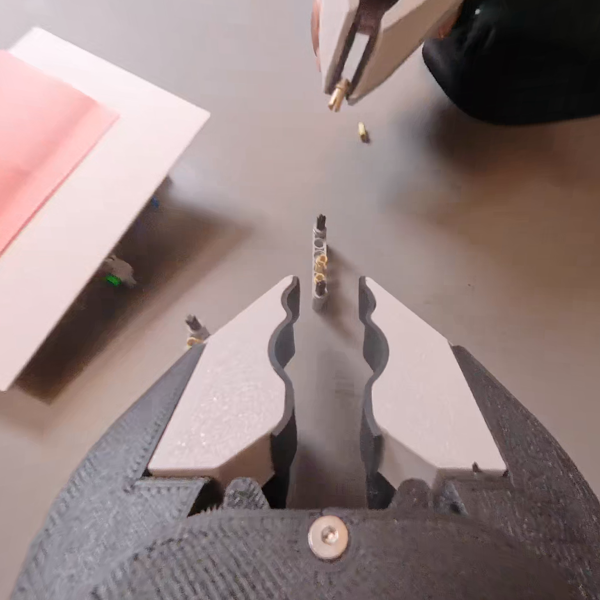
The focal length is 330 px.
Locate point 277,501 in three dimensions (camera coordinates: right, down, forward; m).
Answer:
(-0.008, 0.086, 0.138)

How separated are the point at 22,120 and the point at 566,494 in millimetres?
244

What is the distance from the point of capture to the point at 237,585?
0.045 m

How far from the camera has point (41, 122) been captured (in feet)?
0.568

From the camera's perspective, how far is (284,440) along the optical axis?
0.236 feet

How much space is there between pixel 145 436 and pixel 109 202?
0.425ft

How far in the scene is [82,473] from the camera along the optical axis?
6.6 cm

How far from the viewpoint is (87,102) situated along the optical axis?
0.177m

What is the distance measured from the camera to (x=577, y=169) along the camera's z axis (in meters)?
0.235

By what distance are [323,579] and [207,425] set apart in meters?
0.038

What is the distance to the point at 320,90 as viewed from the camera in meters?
0.262

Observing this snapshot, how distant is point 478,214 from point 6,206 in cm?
25.4

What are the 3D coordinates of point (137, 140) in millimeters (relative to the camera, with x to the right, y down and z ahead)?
(-77, -76, 172)

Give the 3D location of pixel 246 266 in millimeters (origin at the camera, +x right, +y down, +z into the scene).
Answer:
(-28, -17, 190)

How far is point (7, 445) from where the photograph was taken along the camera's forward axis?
0.485ft

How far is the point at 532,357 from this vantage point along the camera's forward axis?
0.551ft

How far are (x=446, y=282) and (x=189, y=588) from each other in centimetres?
18.3

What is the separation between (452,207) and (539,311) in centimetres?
8.6
